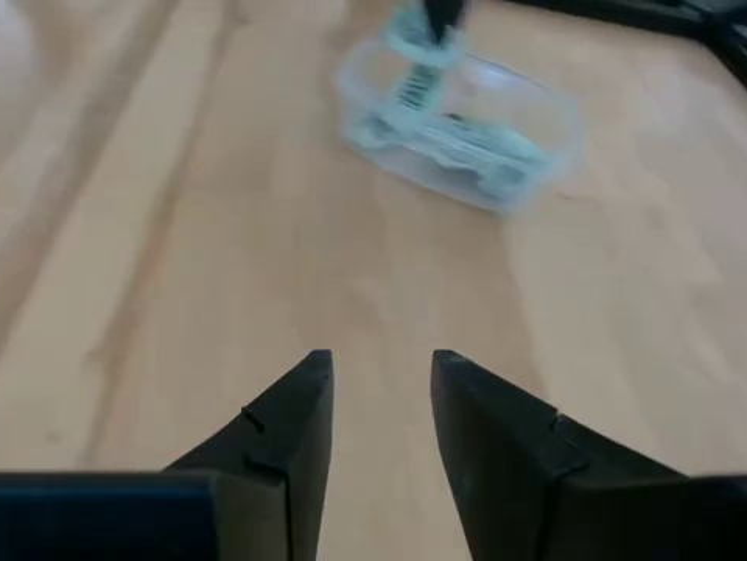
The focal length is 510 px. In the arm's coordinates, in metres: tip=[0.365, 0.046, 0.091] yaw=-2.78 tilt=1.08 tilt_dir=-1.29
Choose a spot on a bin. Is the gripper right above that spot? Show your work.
Bin: pixel (515, 148)
Going straight down, the gripper lands at: (318, 511)
Offset right in the image ≈ 0.104 m
Offset up in the image ≈ 0.190 m
Image right, in the arm's axes = (cos(yaw), sin(yaw)) = (cos(-2.78), sin(-2.78)) = (-0.935, -0.354)
Image up, in the arm's axes = (-sin(yaw), cos(yaw)) = (0.354, -0.935)
Move = offset right · image right + offset up · image up = 0.104 · (-0.935, -0.354) + 0.190 · (0.354, -0.935) = (-0.030, -0.214) m
Goal = tip + move = (0.365, 0.046) + (-0.030, -0.214) = (0.335, -0.168) m
Length of the move = √((-0.030)² + (-0.214)²) = 0.216 m
Lined up (within 0.02 m)? 0.216 ≥ 0.02, so no
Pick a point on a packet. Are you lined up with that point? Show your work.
Packet: pixel (417, 67)
Going straight down, the gripper lands at: (318, 511)
Offset right in the image ≈ 0.048 m
Offset up in the image ≈ 0.240 m
Image right, in the arm's axes = (cos(yaw), sin(yaw)) = (cos(-2.78), sin(-2.78)) = (-0.935, -0.354)
Image up, in the arm's axes = (-sin(yaw), cos(yaw)) = (0.354, -0.935)
Move = offset right · image right + offset up · image up = 0.048 · (-0.935, -0.354) + 0.240 · (0.354, -0.935) = (0.040, -0.241) m
Goal = tip + move = (0.365, 0.046) + (0.040, -0.241) = (0.405, -0.195) m
Length of the move = √(0.040² + (-0.241)²) = 0.244 m
Lined up (within 0.02 m)? 0.244 ≥ 0.02, so no
